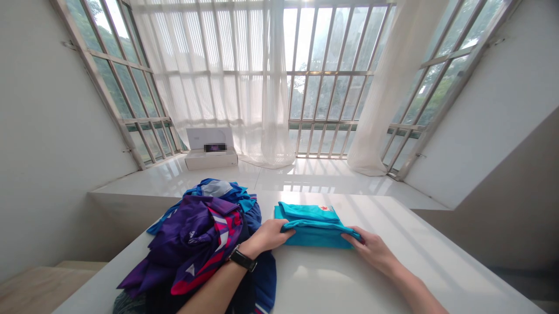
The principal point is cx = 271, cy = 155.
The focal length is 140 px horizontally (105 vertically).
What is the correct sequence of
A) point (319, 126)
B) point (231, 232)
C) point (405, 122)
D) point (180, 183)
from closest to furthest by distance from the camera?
point (231, 232) → point (405, 122) → point (319, 126) → point (180, 183)

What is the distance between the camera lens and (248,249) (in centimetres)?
28.8

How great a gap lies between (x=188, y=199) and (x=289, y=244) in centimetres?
33.4

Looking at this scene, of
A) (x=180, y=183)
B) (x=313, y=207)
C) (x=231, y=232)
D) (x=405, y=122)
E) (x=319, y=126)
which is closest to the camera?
(x=231, y=232)

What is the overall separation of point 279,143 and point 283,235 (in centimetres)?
86.8

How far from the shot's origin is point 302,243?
14.22 inches

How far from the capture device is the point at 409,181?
0.80 metres

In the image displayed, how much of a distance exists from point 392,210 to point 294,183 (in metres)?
0.98

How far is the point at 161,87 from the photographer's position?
0.95 metres

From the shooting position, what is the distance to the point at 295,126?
114.4 cm

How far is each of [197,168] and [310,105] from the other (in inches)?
43.17

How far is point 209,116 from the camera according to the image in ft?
3.62

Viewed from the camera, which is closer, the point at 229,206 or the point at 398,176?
the point at 229,206

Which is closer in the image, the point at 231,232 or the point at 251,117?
the point at 231,232

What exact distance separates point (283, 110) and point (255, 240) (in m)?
0.98

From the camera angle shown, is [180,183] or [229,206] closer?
[229,206]

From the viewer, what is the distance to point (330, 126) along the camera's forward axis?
1125mm

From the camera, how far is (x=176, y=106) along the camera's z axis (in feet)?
3.46

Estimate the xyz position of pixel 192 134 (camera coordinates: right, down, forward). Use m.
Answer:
(-0.644, -0.230, 1.097)

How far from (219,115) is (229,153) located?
0.41m

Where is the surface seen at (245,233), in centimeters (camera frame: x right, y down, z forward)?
(-7.3, 27.6, 36.7)

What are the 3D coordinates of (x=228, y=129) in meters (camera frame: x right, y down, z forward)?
(-0.358, -0.294, 1.115)

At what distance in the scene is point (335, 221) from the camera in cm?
43.6
